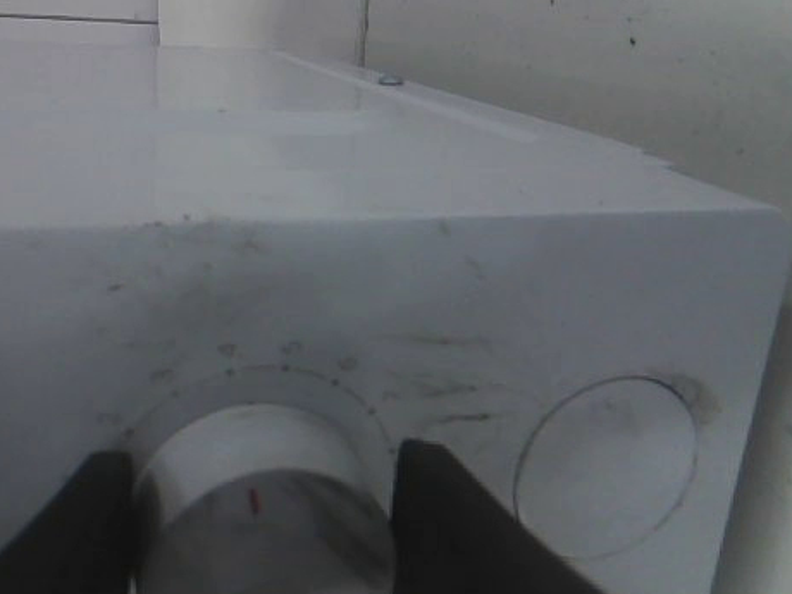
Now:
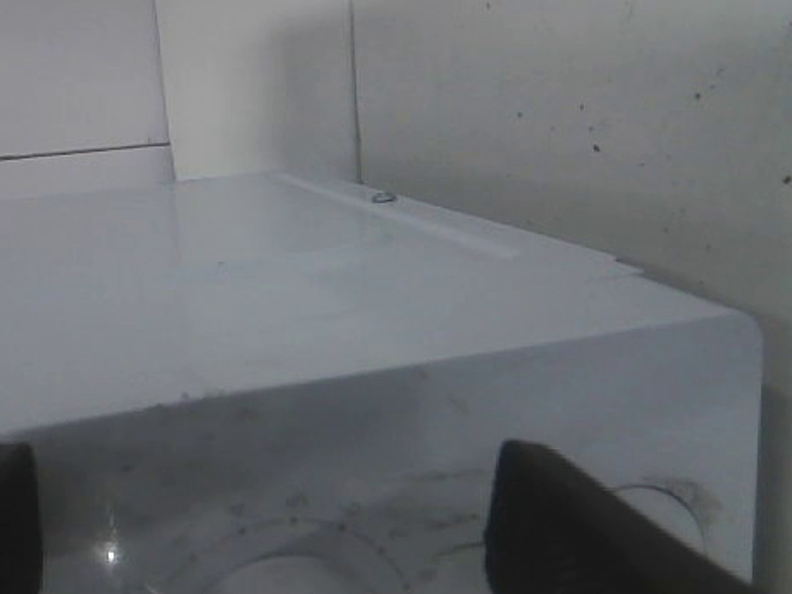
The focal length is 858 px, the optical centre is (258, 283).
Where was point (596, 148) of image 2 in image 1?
[632, 41]
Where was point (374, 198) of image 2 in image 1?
[380, 81]
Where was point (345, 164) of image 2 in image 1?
[347, 52]
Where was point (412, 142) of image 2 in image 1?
[426, 29]
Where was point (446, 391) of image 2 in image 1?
[465, 252]
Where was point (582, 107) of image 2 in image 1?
out of view
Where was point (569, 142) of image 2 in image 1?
[602, 32]
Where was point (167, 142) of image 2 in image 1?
[155, 20]
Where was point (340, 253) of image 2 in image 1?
[348, 121]
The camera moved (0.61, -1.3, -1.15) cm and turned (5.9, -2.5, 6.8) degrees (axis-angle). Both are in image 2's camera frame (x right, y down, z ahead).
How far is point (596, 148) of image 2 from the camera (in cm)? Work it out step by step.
Same point in image 1: (632, 41)
Lens distortion: small
Corrected for the turn = (632, 41) rotated by (-5.9, 2.5, -6.8) degrees = (641, 86)
Shift in y = 86 - 148 = -62 px
Pixels from centre = 86 - 283 = -197 px
Depth = (focal length * move down - pixels from centre * move ahead) / shift = (858 * (-1.3) - (-197) * (-1.15)) / (-62) = (-1115.4 - 226.55) / (-62) = -1341.95 / (-62) = 21.6 cm
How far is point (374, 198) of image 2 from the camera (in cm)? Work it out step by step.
Same point in image 1: (380, 81)
Lens distortion: small
Corrected for the turn = (380, 81) rotated by (-5.9, 2.5, -6.8) degrees = (396, 156)
Shift in y = 156 - 198 = -42 px
Pixels from centre = 156 - 283 = -127 px
Depth = (focal length * move down - pixels from centre * move ahead) / shift = (858 * (-1.3) - (-127) * (-1.15)) / (-42) = (-1115.4 - 146.05) / (-42) = -1261.45 / (-42) = 30.0 cm
